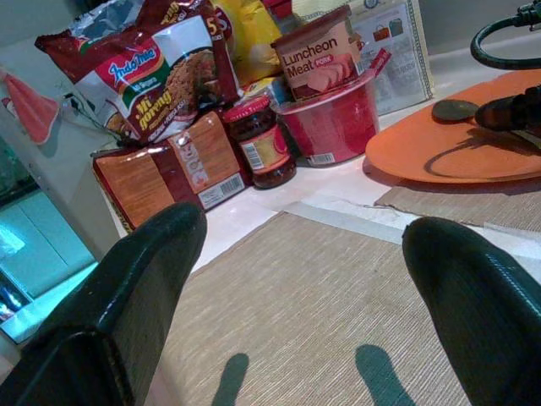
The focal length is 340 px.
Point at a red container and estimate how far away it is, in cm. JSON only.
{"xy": [331, 126], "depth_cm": 38.5}
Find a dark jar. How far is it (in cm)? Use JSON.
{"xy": [250, 120], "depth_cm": 39.6}
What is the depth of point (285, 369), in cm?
19.0
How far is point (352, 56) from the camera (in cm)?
37.3
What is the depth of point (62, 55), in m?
0.361
